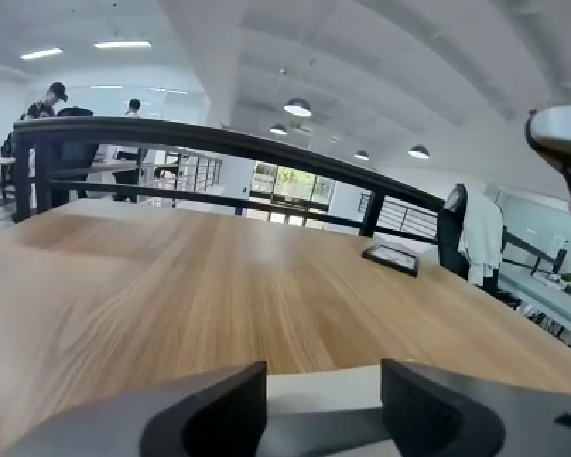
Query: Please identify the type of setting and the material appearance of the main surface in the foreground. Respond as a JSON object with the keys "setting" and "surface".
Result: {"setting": "indoor office-like space", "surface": "light brown wood-grain tabletop"}
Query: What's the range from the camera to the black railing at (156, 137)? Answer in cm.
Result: Approx. 68.1 cm.
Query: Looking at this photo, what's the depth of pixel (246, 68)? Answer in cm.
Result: Approx. 458.2 cm.
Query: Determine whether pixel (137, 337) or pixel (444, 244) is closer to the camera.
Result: Pixel (137, 337).
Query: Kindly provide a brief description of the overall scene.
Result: A wood-grain tabletop extends across the foreground, with a dark, flat rectangular object lying near its far right side and dark gripper parts visible at the bottom edge. Beyond it are black railings, a dark chair with a white garment draped over it, and two people at the left. The room has a white ceiling with hanging dome lamps, and greenery is visible through the glass at the back.
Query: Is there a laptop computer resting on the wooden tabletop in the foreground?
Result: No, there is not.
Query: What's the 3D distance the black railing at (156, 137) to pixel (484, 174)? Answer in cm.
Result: Approx. 584.7 cm.
